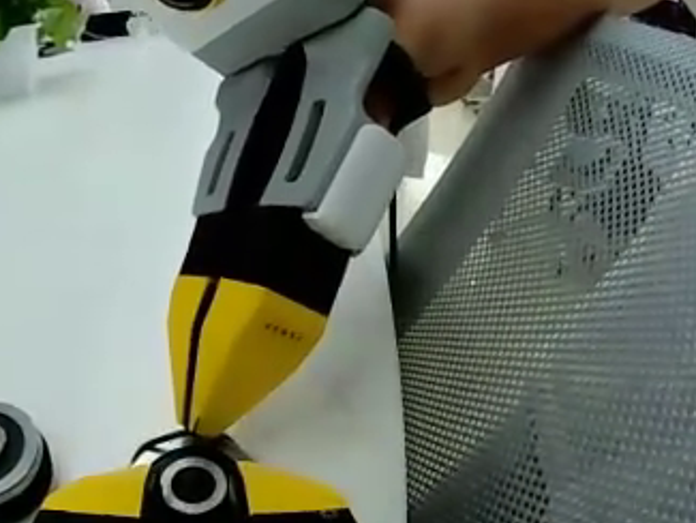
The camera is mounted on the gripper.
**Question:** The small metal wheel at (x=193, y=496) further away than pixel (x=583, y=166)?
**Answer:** no

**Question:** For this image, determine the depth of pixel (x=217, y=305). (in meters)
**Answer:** Approximately 0.120m.

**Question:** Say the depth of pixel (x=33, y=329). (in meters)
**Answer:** Looks like 0.173m.

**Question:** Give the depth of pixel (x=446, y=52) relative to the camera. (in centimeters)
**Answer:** About 16.6cm from the camera.

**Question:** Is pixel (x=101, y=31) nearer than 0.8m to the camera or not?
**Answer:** no

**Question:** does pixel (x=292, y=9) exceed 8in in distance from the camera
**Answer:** no

